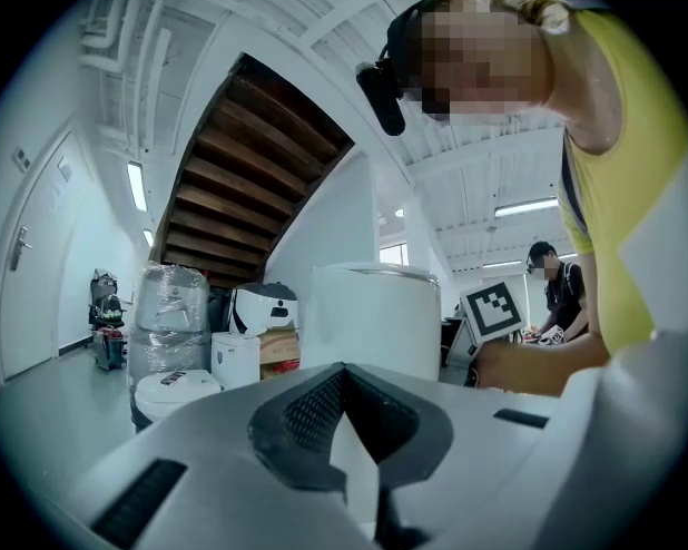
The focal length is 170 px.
With the surface at [205, 392] set to zero depth, the surface at [261, 288] sits at 74 centimetres.
Looking through the camera, the surface at [225, 208] is about 146 centimetres away.
The z-distance from the camera to the surface at [463, 281] is 520 centimetres.
